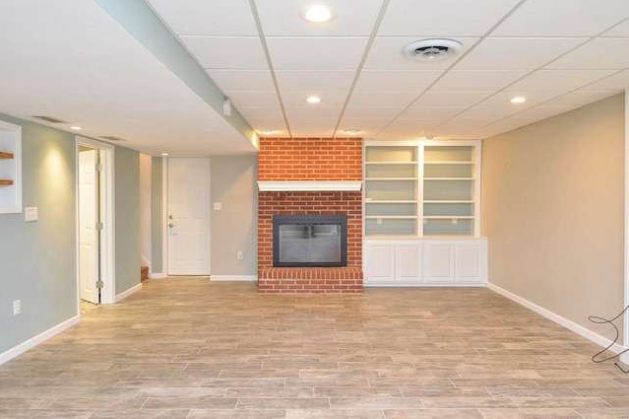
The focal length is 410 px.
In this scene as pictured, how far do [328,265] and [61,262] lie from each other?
353 centimetres

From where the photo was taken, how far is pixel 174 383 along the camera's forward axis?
300 centimetres

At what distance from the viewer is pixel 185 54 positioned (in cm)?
246

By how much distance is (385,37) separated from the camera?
7.44 ft

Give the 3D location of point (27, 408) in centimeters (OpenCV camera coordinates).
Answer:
(-187, 129, 263)

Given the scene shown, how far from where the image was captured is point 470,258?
627 centimetres

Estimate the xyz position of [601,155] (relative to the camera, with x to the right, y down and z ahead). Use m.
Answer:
(2.69, -0.51, 3.80)

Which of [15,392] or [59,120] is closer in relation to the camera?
[15,392]

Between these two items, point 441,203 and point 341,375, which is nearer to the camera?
point 341,375

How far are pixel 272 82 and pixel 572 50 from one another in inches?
79.5

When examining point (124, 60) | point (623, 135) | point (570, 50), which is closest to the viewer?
point (124, 60)

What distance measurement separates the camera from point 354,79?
3068 mm

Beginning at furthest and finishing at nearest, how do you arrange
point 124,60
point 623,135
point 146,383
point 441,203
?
1. point 441,203
2. point 623,135
3. point 146,383
4. point 124,60

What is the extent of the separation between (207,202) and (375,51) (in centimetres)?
509

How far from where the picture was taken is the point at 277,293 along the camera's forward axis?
584 centimetres

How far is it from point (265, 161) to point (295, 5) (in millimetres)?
4240

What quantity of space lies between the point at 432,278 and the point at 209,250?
12.3 feet

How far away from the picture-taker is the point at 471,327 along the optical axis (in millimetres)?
4312

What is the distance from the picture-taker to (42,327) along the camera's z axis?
3908mm

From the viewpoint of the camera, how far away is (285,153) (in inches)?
240

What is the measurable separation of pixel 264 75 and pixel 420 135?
3487 mm

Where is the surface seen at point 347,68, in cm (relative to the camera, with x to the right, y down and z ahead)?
(23, -97, 280)
